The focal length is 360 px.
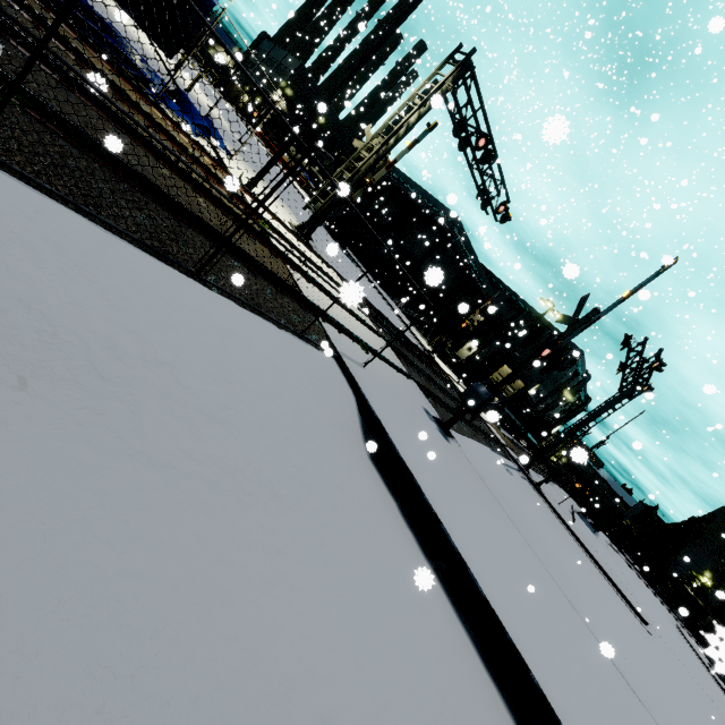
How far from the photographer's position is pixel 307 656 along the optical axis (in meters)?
2.60

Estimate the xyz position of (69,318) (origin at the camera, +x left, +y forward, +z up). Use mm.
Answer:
(2248, 2783, 335)

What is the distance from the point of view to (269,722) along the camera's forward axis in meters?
2.11

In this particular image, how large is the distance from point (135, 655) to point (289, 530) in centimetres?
158

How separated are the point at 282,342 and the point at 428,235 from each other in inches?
1483

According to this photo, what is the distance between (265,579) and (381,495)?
2834 millimetres

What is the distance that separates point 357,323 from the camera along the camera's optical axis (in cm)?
1130

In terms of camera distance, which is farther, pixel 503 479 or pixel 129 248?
pixel 503 479

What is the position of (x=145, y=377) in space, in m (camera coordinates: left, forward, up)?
(1.81, 3.02, -0.13)

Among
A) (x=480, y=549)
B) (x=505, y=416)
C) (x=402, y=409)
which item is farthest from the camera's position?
(x=505, y=416)

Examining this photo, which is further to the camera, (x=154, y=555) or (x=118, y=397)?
(x=118, y=397)

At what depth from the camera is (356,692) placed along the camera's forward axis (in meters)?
2.71

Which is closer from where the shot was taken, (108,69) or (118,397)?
(118,397)

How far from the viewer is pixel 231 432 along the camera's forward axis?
3453 mm

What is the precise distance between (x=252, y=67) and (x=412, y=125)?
89.3 meters

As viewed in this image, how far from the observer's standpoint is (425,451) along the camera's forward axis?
7152 mm

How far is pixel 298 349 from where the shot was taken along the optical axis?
19.4 feet

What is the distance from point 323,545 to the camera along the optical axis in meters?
3.60

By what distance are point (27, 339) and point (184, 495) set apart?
154cm

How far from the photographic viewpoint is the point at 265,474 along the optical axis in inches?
140

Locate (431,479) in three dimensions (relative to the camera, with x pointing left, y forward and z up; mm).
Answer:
(-1165, 6164, -1994)

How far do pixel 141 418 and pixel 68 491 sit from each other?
0.77 m

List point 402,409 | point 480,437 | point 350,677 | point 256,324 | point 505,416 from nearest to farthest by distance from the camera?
point 350,677 → point 256,324 → point 402,409 → point 480,437 → point 505,416
